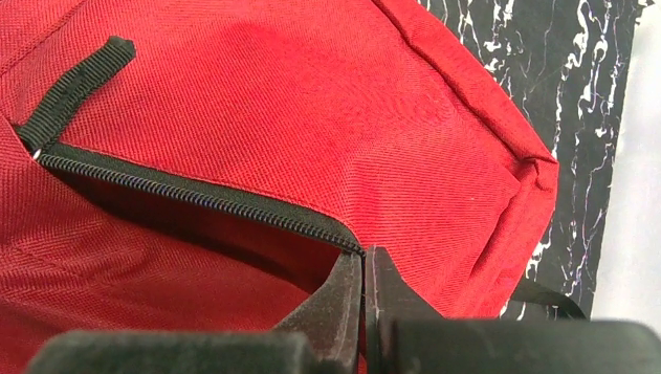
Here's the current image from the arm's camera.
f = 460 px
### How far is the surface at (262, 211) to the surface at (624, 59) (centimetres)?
roughly 58.4 centimetres

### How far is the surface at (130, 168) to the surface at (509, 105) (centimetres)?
roughly 23.7 centimetres

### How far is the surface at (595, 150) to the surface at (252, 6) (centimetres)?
roughly 44.8 centimetres

